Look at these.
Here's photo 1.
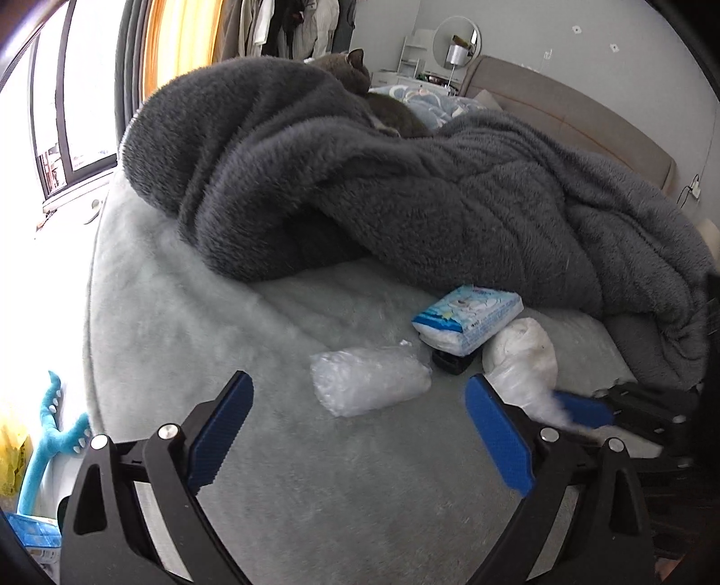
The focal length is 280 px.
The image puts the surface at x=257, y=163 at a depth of 0.142m.
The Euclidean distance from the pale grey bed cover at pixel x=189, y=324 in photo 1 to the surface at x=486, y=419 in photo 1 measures 0.179m.
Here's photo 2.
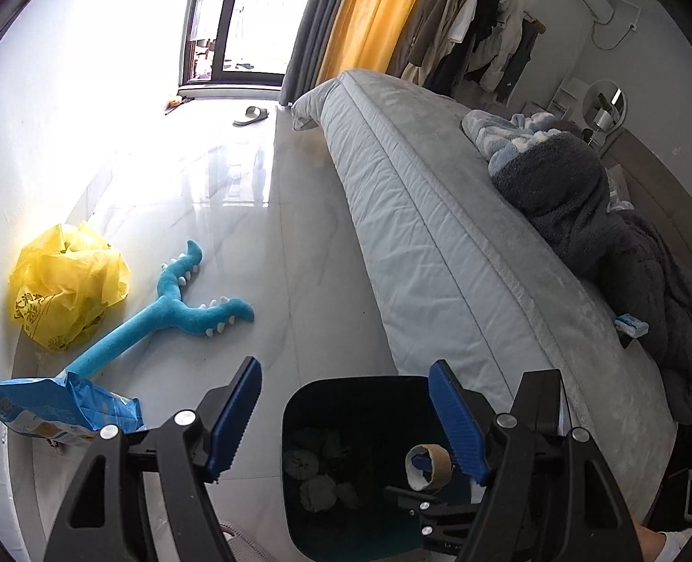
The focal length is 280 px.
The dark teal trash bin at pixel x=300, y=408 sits 0.286m from the camera.
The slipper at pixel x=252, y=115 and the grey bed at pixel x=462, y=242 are 1.417m apart.
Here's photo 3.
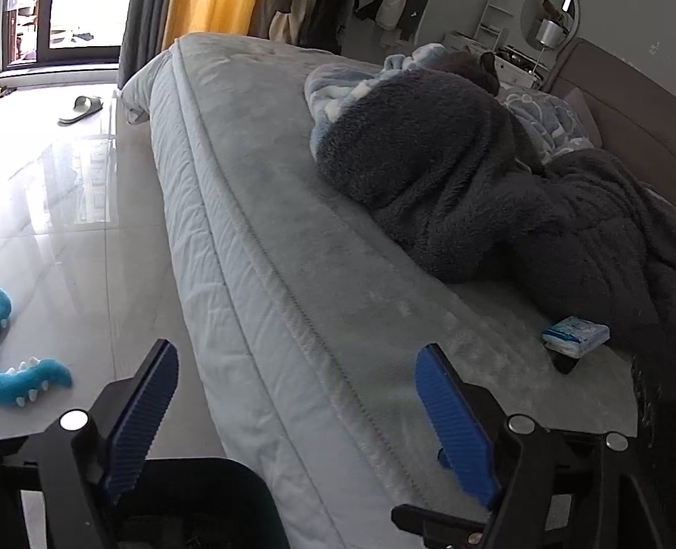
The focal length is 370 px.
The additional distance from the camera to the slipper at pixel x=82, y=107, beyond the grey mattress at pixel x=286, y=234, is 0.812m.
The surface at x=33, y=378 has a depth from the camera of 0.469m.
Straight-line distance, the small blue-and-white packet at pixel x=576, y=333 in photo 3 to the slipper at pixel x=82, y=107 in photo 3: 1.701m.
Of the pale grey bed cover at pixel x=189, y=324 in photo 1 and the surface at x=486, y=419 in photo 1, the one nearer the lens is the surface at x=486, y=419 in photo 1.
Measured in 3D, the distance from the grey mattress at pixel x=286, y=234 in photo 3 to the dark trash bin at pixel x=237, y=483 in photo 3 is 0.245m.
